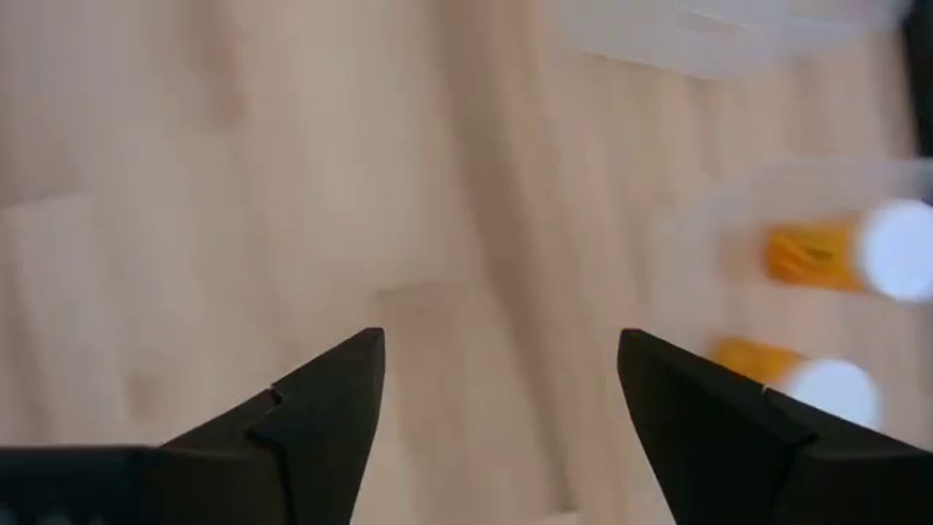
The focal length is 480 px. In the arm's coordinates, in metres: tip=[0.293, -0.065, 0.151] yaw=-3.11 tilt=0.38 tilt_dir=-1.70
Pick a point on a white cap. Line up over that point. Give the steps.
White cap: at (895, 250)
Spot straight below the gripper: (465, 301)
Offset right in the image ≈ 0.192 m
Offset up in the image ≈ 0.027 m
Image right, in the arm's axes = (cos(yaw), sin(yaw)) = (cos(-3.11), sin(-3.11)) = (-1.000, -0.032)
Image up, in the arm's axes = (-sin(yaw), cos(yaw)) = (0.032, -1.000)
Move = offset right · image right + offset up · image up = 0.192 · (-1.000, -0.032) + 0.027 · (0.032, -1.000) = (-0.191, -0.033) m
New position = tip + move = (0.293, -0.065) + (-0.191, -0.033) = (0.102, -0.098) m
Length of the move = √((-0.191)² + (-0.033)²) = 0.194 m
Lined up to begin with (within 0.02 m)? 0.194 ≥ 0.02, so no
